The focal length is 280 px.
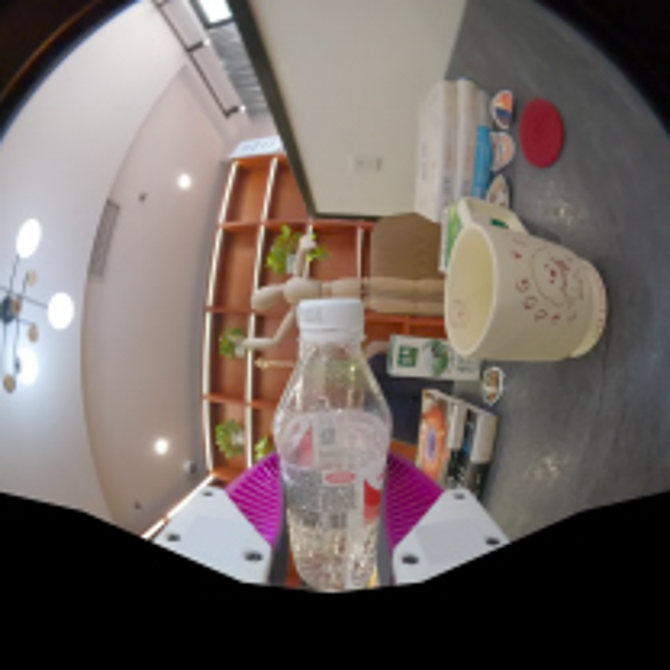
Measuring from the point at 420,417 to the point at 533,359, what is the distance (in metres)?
0.823

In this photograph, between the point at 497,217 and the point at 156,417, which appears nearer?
the point at 497,217

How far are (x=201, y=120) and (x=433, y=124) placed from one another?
2679 mm

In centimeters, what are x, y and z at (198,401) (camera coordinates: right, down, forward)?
(-132.6, 63.8, 245.7)

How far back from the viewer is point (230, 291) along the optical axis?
99.60 inches

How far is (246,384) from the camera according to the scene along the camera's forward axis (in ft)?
7.633

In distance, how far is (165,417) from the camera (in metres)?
1.966

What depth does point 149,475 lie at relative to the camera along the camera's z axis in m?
1.663

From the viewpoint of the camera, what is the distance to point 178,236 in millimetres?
1982

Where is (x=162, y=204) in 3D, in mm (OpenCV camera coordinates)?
(-1321, -1008, 1691)

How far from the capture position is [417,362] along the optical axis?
0.361 metres

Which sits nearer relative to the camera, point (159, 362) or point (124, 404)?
point (124, 404)

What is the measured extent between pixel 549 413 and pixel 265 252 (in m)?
2.527

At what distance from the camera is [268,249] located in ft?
8.126

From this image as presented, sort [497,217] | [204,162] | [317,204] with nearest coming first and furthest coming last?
[497,217], [317,204], [204,162]

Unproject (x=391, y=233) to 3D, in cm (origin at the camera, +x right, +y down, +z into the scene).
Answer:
(20.8, -37.4, 98.0)

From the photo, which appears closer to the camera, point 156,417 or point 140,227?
point 140,227

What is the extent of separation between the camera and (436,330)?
2130 mm

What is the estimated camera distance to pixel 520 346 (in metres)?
0.145

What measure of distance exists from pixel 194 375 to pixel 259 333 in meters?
0.750

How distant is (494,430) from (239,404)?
2322mm

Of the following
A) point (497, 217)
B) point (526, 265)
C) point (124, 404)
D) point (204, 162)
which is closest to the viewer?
point (526, 265)

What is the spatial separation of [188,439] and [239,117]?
336.9 cm
